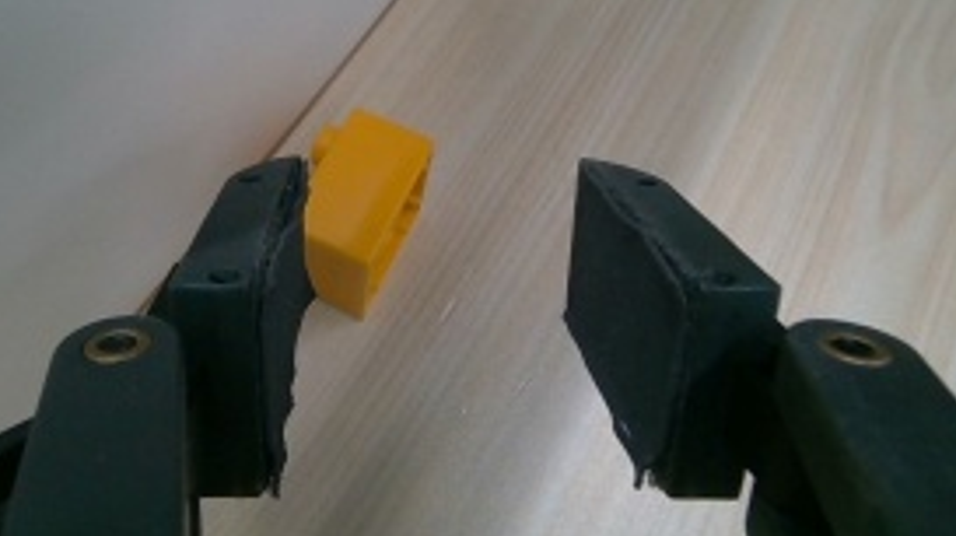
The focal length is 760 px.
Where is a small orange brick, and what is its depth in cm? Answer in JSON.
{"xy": [372, 215], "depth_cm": 14.8}
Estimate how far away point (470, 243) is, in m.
0.181
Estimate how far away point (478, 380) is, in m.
0.165
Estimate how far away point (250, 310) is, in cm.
7.6
